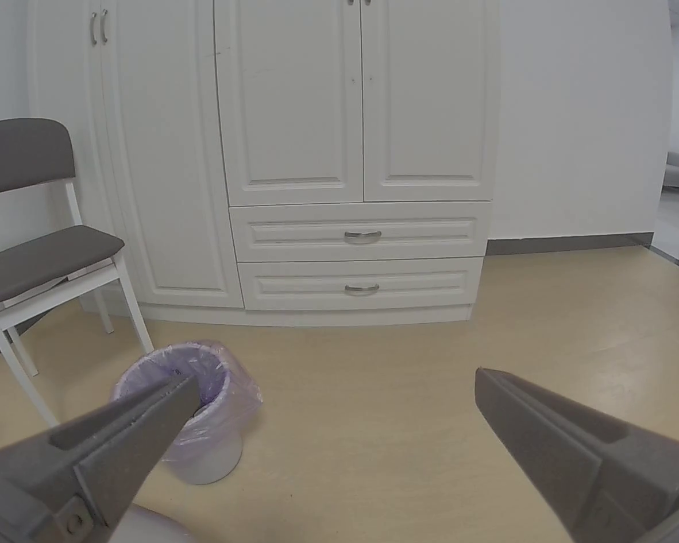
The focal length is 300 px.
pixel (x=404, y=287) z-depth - 38.0 inches
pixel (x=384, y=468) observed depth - 23.5 inches
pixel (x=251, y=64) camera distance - 25.6 inches
